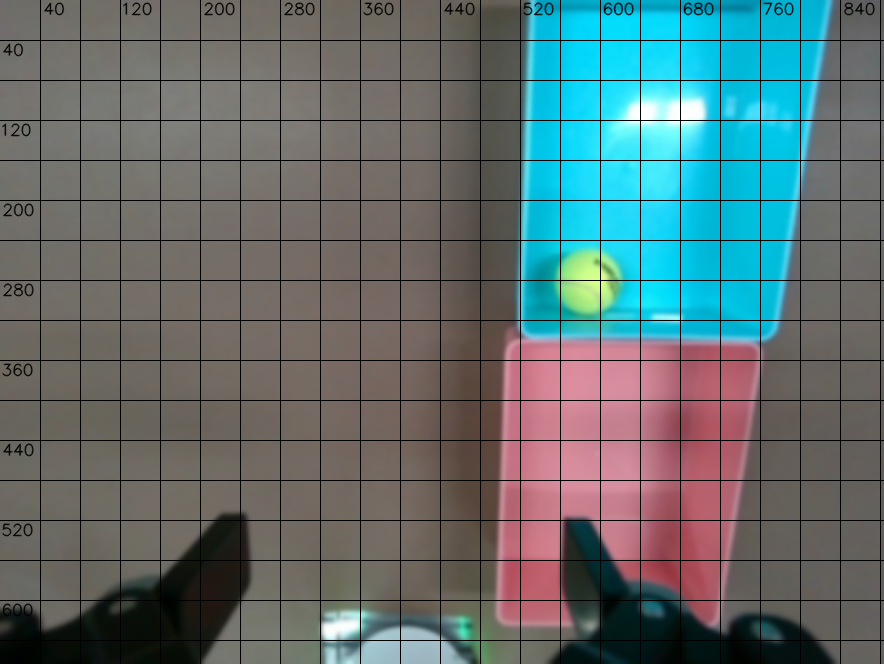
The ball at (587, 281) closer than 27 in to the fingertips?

yes

